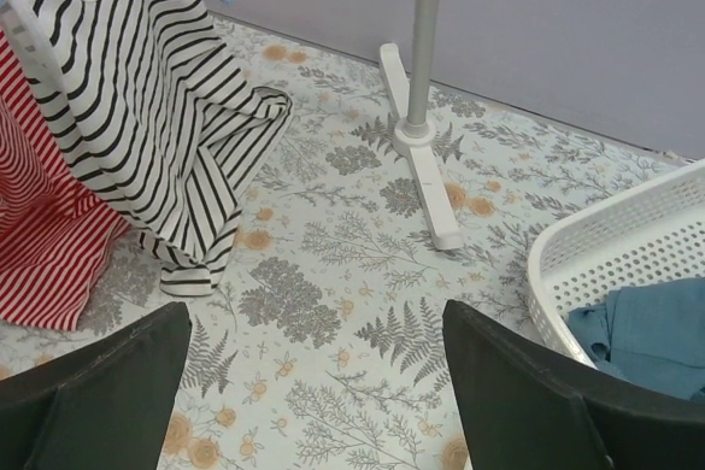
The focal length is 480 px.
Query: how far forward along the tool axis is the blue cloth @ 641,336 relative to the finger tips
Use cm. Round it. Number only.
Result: 14
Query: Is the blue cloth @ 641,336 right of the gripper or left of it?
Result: right
